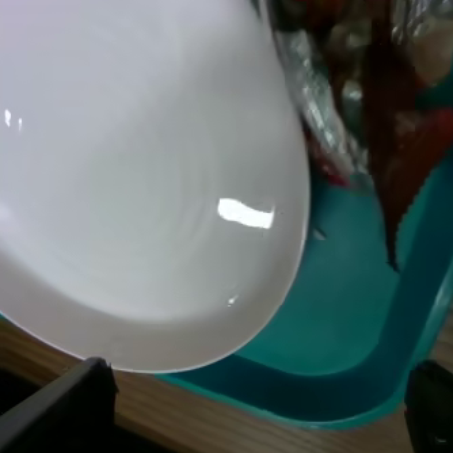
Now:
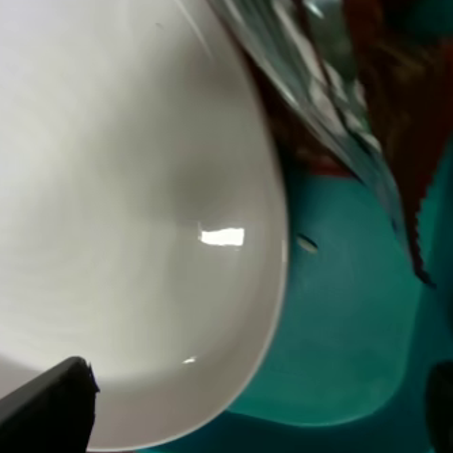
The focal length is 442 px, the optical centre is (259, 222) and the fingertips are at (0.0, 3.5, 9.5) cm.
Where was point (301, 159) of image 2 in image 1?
[325, 173]
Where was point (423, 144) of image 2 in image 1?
[409, 178]
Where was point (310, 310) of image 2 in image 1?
[315, 283]
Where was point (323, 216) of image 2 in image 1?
[334, 216]
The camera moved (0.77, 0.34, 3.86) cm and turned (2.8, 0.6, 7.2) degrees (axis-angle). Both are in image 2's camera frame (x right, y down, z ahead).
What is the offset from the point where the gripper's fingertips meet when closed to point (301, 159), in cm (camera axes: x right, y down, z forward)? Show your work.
Same point in image 1: (325, 173)
Lens distortion: small
Without the rotation = (325, 173) rotated by (-2.8, -0.6, -7.2) degrees = (315, 187)
Disparity in y = 187 - 159 = 28 px
Pixels from centre = 187 - 222 = -35 px
Depth = (focal length · move down - pixels from centre · move ahead) / disparity = (442 · 0.34 - (-35) · 3.86) / 28 = (150.28 - (-135.1)) / 28 = 285.38 / 28 = 10.2 cm
Right of the camera = (x - centre x) · depth / focal length = (301 - 259) · 10.2 / 442 = 1.0 cm
Down from the camera = (y - centre y) · depth / focal length = (159 - 222) · 10.2 / 442 = -1.5 cm
Offset = (right, down, depth) - fingertips = (1.0, -1.5, 10.2) - (0.0, 3.5, 9.5) = (1.0, -5.0, 0.7) cm
Is that point where the fingertips would close? no
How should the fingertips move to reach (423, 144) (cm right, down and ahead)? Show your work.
Same point in image 1: (409, 178)
Lens distortion: small
Without the rotation = (409, 178) rotated by (-2.8, -0.6, -7.2) degrees = (398, 182)
Disparity in y = 182 - 144 = 38 px
Pixels from centre = 182 - 222 = -40 px
Depth = (focal length · move down - pixels from centre · move ahead) / disparity = (442 · 0.34 - (-40) · 3.86) / 38 = (150.28 - (-154.4)) / 38 = 304.68 / 38 = 8.0 cm
Right of the camera = (x - centre x) · depth / focal length = (423 - 259) · 8.0 / 442 = 3.0 cm
Down from the camera = (y - centre y) · depth / focal length = (144 - 222) · 8.0 / 442 = -1.4 cm
Offset = (right, down, depth) - fingertips = (3.0, -1.4, 8.0) - (0.0, 3.5, 9.5) = (3.0, -4.9, -1.5) cm
Is that point where the fingertips would close? no
